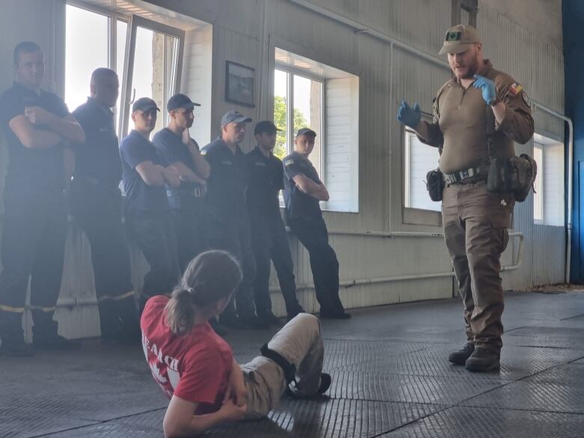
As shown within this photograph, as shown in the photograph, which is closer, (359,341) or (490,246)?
(490,246)

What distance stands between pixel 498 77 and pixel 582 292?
30.5 ft

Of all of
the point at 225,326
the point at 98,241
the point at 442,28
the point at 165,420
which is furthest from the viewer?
the point at 442,28

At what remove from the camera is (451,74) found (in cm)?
1102

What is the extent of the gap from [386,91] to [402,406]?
22.2 ft

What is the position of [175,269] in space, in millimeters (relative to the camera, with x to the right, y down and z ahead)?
(-801, 350, 5578)

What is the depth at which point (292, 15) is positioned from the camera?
26.3ft

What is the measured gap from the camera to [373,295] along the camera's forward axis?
937 cm

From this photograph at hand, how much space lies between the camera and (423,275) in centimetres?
1036

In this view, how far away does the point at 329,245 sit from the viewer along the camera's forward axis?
7.45m

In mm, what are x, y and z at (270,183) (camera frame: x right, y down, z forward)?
(-179, -295, 6805)

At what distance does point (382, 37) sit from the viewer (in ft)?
31.0

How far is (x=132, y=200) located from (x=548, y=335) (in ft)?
10.6

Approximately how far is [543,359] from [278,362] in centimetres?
228

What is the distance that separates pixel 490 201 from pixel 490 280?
41cm

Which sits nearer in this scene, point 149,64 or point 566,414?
point 566,414

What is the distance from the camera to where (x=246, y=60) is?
7402mm

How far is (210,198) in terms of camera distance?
6277mm

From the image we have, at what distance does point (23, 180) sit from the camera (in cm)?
480

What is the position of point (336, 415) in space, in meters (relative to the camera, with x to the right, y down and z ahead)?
(0.17, 0.75, 3.08)

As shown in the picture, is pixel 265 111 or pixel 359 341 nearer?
pixel 359 341

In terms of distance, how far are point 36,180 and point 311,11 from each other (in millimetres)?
4317

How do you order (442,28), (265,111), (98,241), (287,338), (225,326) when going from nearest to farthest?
(287,338) < (98,241) < (225,326) < (265,111) < (442,28)
